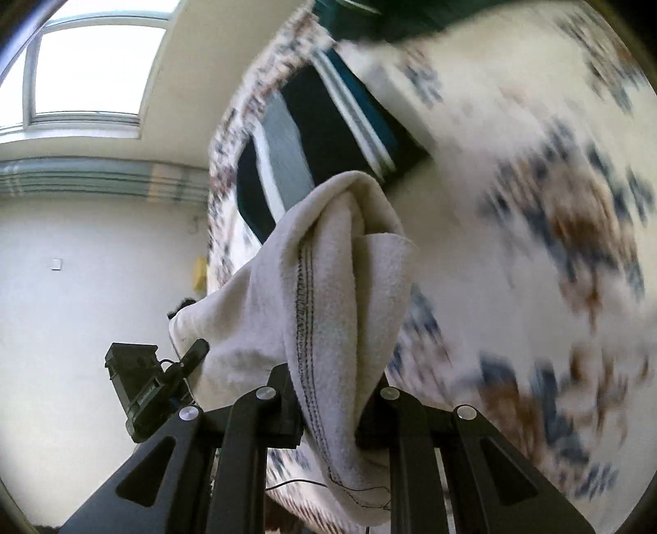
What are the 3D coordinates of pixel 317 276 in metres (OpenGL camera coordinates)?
(-0.003, 0.001, -0.076)

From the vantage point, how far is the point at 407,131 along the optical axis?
0.18 meters

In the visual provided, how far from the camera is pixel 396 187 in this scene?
0.19m

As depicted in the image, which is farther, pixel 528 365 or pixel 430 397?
pixel 430 397

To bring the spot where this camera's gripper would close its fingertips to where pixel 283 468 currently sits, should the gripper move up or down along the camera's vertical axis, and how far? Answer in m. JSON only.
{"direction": "down", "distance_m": 0.259}

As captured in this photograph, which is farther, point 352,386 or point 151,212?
point 151,212

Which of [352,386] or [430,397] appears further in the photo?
[430,397]

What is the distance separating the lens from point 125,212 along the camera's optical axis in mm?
1554

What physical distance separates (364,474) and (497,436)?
4.3cm

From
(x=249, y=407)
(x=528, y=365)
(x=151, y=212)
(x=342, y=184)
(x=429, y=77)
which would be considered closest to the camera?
(x=249, y=407)

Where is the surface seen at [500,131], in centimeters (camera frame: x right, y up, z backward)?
(12.1, 10.3, -12.3)

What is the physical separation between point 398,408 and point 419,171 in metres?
0.17

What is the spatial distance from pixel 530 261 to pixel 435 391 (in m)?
0.11

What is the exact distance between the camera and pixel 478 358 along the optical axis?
5.56 inches

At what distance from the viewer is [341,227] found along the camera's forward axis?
0.265 ft

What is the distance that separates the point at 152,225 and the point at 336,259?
227.4 centimetres

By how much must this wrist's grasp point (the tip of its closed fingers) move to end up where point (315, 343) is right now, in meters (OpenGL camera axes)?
(-0.004, 0.018, 0.057)

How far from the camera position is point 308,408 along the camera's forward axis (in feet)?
0.23

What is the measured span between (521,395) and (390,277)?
0.444 feet

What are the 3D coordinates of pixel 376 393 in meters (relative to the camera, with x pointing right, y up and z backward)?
(0.017, -0.038, -0.077)

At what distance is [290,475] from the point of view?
11.71 inches

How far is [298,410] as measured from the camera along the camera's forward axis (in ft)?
0.24

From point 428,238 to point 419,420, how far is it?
5.52 inches

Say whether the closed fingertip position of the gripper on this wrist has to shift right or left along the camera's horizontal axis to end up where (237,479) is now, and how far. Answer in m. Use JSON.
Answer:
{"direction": "left", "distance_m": 0.021}

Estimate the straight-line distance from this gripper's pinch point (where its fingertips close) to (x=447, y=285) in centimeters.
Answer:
9.4

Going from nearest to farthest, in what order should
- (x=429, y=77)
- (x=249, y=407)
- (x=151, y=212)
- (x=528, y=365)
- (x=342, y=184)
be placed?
1. (x=249, y=407)
2. (x=342, y=184)
3. (x=528, y=365)
4. (x=429, y=77)
5. (x=151, y=212)

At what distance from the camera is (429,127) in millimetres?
165
